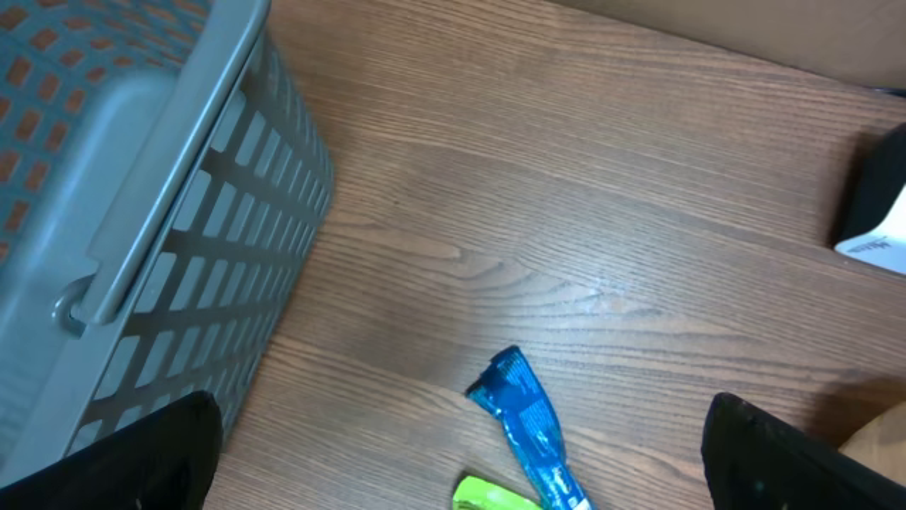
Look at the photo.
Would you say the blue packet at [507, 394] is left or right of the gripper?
The answer is right.
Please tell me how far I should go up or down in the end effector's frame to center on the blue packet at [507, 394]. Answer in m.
It's 0.198 meters down.
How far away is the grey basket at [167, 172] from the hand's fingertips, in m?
Distance is 0.118 meters.
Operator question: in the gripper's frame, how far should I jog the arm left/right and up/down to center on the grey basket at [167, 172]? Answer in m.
Shift 0.089 meters left and 0.033 meters up.
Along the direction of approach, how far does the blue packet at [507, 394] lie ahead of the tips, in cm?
The blue packet at [507, 394]: 22.2 centimeters.
